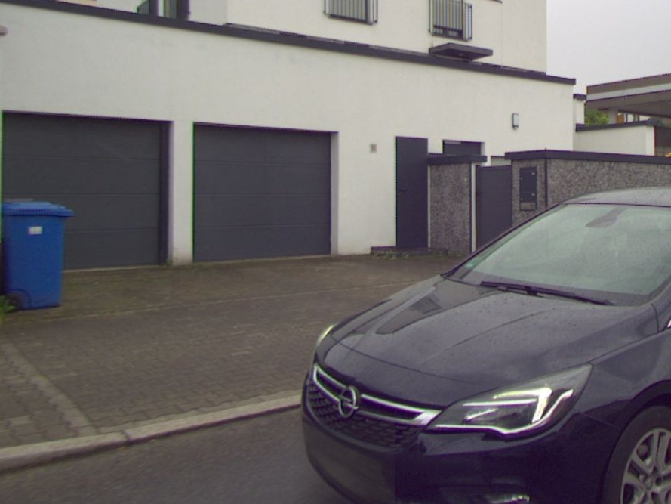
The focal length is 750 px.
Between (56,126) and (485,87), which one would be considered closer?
(56,126)

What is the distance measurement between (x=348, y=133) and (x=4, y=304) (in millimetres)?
6673

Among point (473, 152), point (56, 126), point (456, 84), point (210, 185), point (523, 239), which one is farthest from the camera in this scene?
point (456, 84)

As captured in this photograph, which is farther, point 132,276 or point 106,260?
point 106,260

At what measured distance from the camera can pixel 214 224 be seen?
12.4 meters

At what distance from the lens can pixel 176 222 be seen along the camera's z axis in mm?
11815

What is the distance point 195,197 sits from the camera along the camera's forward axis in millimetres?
12193

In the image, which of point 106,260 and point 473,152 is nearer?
point 106,260

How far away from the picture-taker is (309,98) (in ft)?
42.1

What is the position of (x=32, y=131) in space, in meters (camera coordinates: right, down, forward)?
(-4.08, -1.63, 11.03)

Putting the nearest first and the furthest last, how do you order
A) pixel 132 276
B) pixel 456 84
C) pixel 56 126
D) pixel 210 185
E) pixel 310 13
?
pixel 132 276 < pixel 56 126 < pixel 210 185 < pixel 456 84 < pixel 310 13

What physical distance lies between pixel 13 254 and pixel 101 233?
10.6 ft

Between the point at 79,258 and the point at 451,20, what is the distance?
43.1 ft

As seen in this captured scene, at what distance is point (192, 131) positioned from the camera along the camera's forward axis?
11.8 metres

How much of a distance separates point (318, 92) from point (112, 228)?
3.90m

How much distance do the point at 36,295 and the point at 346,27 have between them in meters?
12.4

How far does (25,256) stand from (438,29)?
48.4 feet

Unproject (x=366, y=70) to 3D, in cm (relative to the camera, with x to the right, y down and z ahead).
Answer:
(56, -313, 1338)

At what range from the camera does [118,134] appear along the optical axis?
11.6m

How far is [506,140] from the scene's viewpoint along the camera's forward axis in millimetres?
15187

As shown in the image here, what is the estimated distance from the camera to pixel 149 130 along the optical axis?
1180cm

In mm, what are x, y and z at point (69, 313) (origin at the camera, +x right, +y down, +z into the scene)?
(-2569, 560, 8052)

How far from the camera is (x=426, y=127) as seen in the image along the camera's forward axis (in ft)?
46.4
